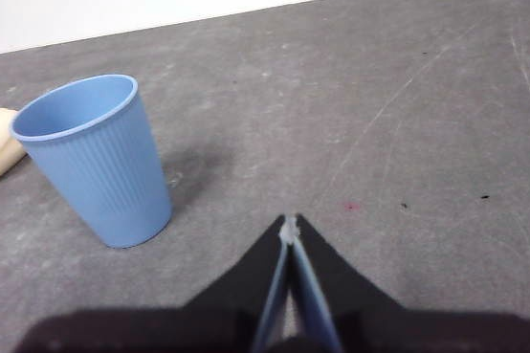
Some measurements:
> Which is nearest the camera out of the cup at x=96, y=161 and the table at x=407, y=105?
The cup
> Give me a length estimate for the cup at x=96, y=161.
Approx. 120 millimetres
